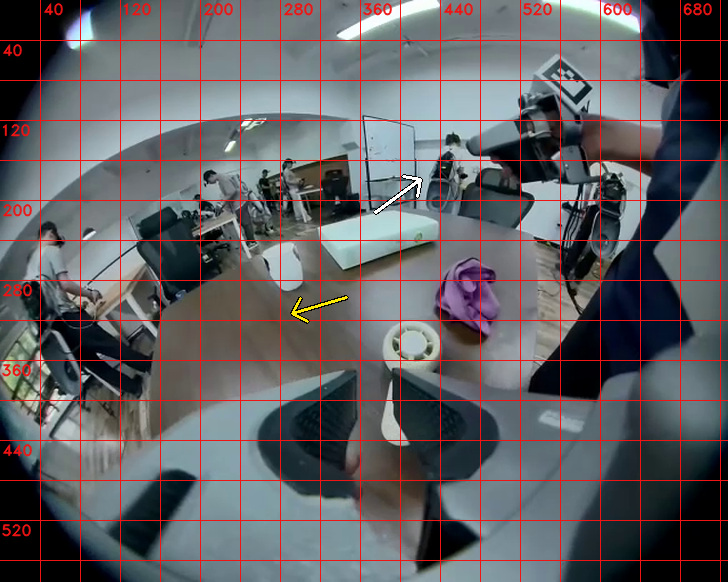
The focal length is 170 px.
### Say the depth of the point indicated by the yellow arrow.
12.5in.

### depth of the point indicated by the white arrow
111.8in.

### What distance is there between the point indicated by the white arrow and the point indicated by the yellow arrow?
135.5in.

